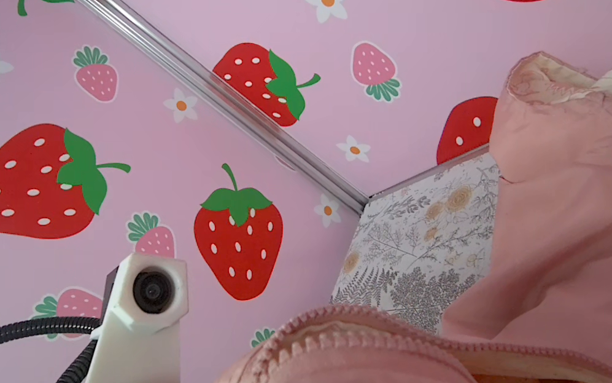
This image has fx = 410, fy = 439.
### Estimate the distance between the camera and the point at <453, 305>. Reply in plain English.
40.0 centimeters, roughly.

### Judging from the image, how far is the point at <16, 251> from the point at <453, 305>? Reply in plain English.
Roughly 58.0 centimeters.

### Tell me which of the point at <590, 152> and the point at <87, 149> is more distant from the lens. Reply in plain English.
It's the point at <87, 149>.

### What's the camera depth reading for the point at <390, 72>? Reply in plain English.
Around 61.7 centimeters.

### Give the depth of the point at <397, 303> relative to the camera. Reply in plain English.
Roughly 56.7 centimeters.

